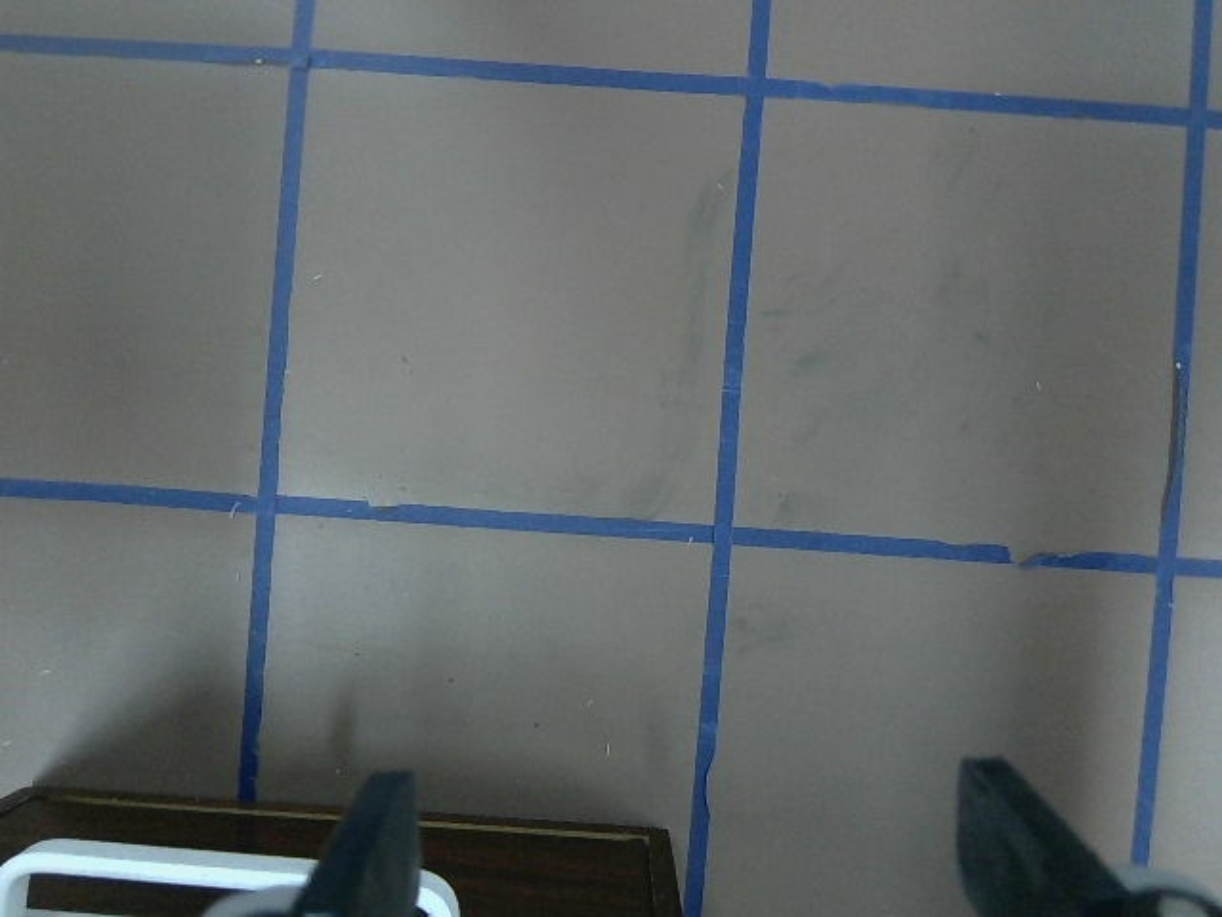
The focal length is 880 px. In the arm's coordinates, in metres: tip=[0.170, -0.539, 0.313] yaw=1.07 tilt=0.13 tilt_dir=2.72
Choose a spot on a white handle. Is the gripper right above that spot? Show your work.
White handle: at (52, 858)
Going straight down, the gripper lands at: (646, 590)
Offset right in the picture ≈ -0.215 m
Offset up in the picture ≈ -0.073 m
Picture right, in the arm's axes = (cos(yaw), sin(yaw)) = (cos(1.07), sin(1.07)) = (0.480, 0.877)
Picture up, in the arm's axes = (-sin(yaw), cos(yaw)) = (-0.877, 0.480)
Move = offset right * picture right + offset up * picture up = -0.215 * (0.480, 0.877) + (-0.073) * (-0.877, 0.480) = (-0.039, -0.224) m
New position = tip + move = (0.170, -0.539) + (-0.039, -0.224) = (0.131, -0.763) m
Distance to move = sqrt((-0.039)^2 + (-0.224)^2) = 0.227 m
Lined up (within 0.02 m)? 0.227 >= 0.02, so no
